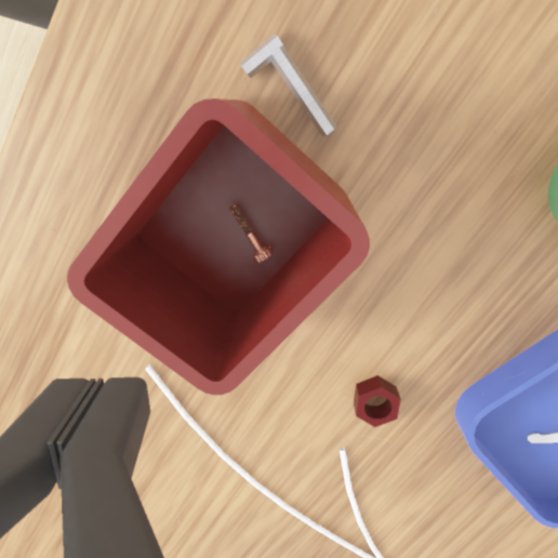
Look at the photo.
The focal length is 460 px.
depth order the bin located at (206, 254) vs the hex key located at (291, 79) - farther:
the bin
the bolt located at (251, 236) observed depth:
24.8 centimeters
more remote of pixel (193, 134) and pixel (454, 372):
pixel (454, 372)
